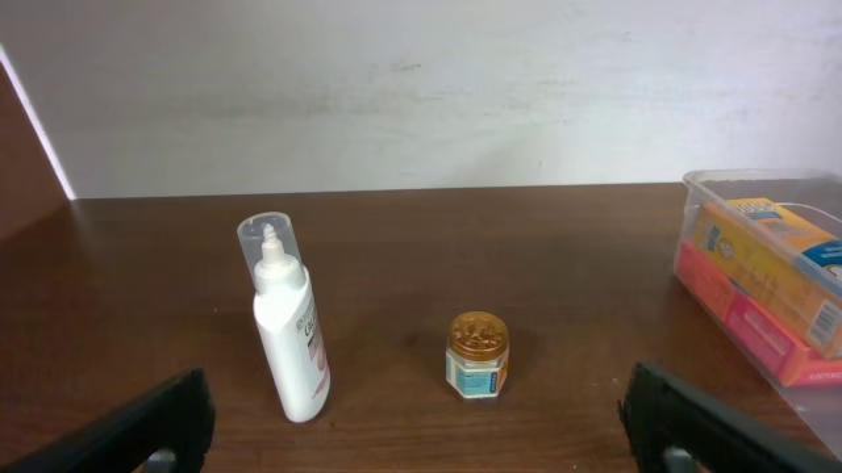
### The bottle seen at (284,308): which way does the container seen at (767,235) have to move to get there, right or left? Answer in JSON.
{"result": "left"}

### The jar stays put; if you carried the container seen at (767,235) there, would you move it right or left across the image? Answer in JSON.
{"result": "left"}

### Which way in the image, up or down, should the robot move the bottle to put it at the container seen at (767,235)? Answer in JSON.
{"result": "up"}

### Is the bottle too wide for gripper fingers that max out at 20 millimeters? Answer in JSON.
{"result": true}

### Is the jar too wide to fit between gripper fingers opened all the way to 20 millimeters? Answer in JSON.
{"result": true}

### To drag the container seen at (767,235) across to the jar, does it go up or down in the image? Answer in JSON.
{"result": "down"}

